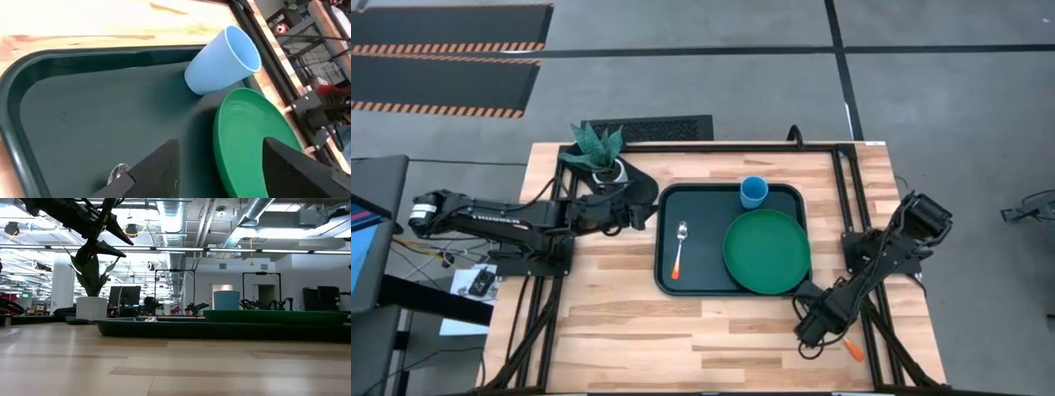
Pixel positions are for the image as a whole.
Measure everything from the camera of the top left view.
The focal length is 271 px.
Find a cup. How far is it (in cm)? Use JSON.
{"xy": [219, 62], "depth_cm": 37.1}
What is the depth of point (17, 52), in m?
0.267
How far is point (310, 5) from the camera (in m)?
1.687
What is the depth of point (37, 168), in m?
0.228
